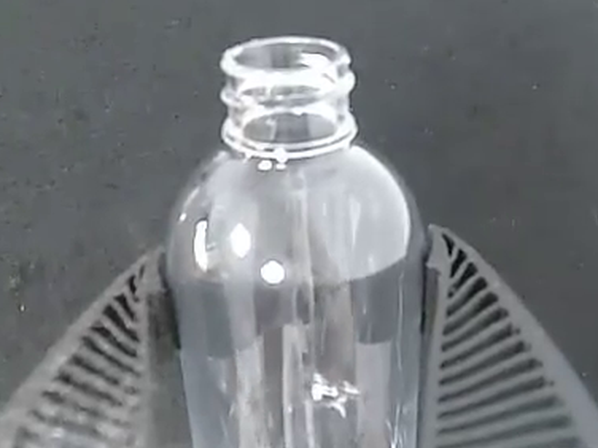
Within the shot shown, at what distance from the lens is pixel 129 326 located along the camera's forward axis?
0.117 m

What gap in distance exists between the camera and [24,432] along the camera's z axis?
0.304 feet

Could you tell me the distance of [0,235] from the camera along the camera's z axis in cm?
27.9

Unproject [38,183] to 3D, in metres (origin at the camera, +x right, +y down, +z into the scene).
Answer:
(-0.100, -0.016, 0.285)

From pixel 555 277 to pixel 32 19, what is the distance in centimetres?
23.7

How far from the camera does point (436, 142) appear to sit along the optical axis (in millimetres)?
272

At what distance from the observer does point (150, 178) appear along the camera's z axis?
0.918 ft

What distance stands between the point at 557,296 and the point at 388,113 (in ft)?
0.301

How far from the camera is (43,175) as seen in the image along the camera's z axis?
0.936ft

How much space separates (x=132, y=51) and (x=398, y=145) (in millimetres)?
118

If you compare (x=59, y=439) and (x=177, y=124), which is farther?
(x=177, y=124)

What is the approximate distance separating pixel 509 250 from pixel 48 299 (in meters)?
0.166

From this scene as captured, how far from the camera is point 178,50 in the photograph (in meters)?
0.298

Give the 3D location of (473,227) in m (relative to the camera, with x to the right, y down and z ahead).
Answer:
(0.063, 0.001, 0.259)

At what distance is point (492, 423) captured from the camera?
3.56 inches
